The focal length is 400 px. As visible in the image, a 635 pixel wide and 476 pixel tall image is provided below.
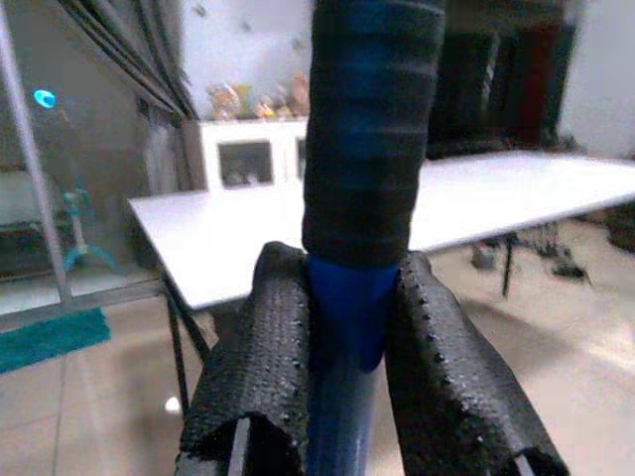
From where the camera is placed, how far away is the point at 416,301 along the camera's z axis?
7.7 centimetres

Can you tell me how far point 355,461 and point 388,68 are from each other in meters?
0.095

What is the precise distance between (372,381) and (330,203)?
0.046 meters

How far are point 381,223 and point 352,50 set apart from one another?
29 mm

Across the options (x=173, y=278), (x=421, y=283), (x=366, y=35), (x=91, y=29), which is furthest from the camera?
(x=91, y=29)

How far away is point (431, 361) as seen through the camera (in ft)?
0.220

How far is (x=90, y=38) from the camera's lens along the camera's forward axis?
4.759 feet

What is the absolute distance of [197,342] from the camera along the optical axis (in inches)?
31.77

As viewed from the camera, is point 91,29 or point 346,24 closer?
point 346,24

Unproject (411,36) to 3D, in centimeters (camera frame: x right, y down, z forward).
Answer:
(1.5, -3.1, 6.3)

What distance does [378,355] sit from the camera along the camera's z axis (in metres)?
0.086

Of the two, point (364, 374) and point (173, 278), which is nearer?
point (364, 374)

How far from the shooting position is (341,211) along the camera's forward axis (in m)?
0.070

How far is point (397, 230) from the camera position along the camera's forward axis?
7.6cm

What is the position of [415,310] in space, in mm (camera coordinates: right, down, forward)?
(19, 15, 75)

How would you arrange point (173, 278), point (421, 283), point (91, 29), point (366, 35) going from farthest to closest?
point (91, 29) → point (173, 278) → point (421, 283) → point (366, 35)

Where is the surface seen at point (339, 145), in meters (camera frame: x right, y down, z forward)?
(0.004, -0.015, 0.070)

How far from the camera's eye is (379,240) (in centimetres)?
7.3

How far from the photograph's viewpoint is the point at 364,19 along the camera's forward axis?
60mm

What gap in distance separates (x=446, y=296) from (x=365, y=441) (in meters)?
0.049

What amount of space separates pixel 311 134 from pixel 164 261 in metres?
0.625
